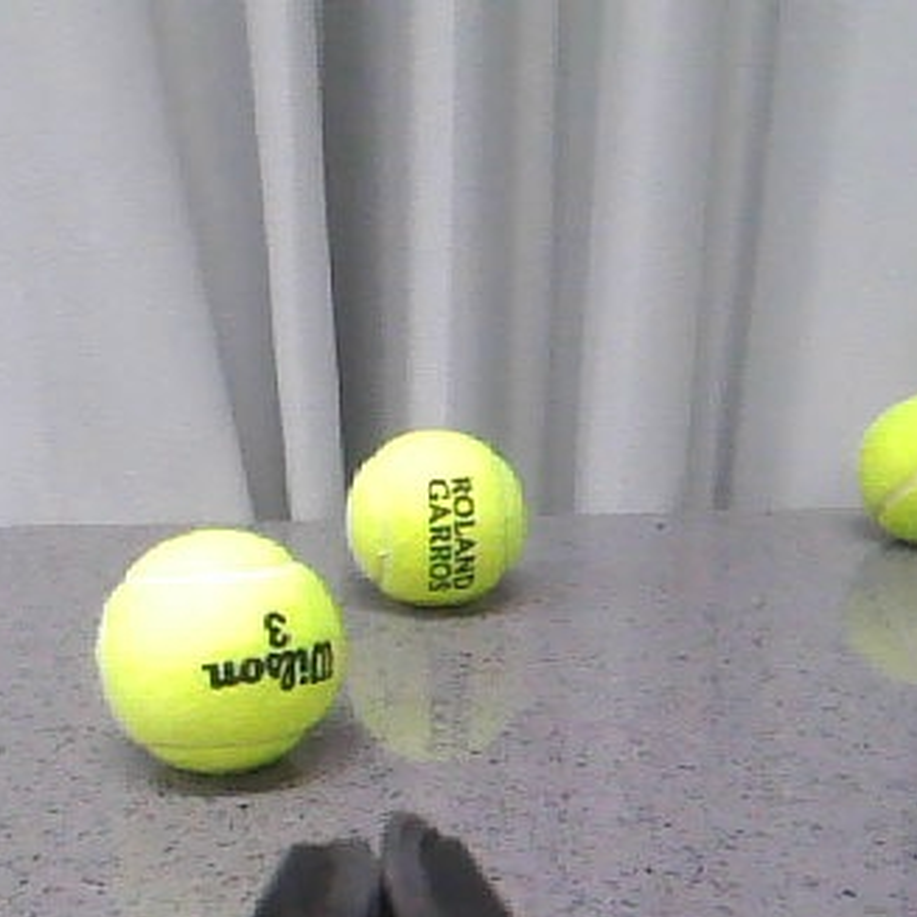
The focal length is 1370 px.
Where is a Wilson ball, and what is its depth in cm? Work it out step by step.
Pixel: (217, 632)
Edges: (96, 651), (343, 651)
Apparent size = 343 − 96 = 247 px
True size ≈ 6.8 cm
Distance from the camera = focal length × true size / apparent size = 1370 × 6.8 / 247 = 37.7 cm
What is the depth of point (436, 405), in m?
0.662
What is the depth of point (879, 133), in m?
0.628
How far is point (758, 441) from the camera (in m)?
0.690
